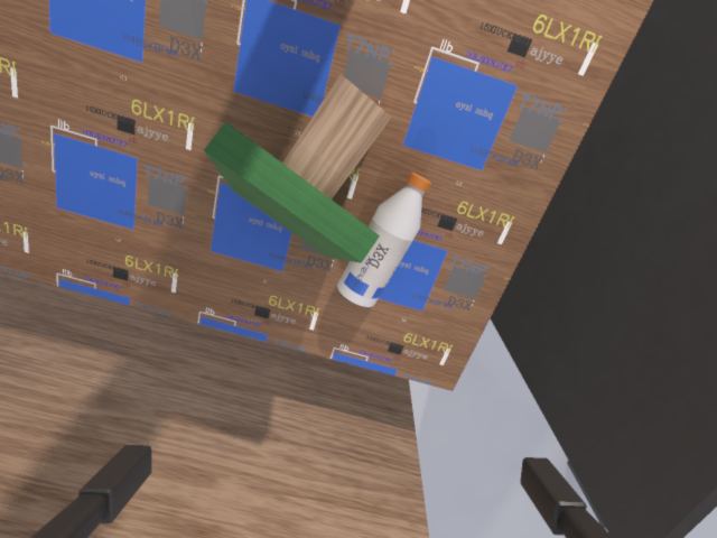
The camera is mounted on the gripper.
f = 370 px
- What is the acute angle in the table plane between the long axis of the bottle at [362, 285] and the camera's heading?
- roughly 22°
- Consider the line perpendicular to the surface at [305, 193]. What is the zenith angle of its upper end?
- roughly 25°
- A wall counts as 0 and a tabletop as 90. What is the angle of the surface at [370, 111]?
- roughly 90°
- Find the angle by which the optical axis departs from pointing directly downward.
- roughly 24°
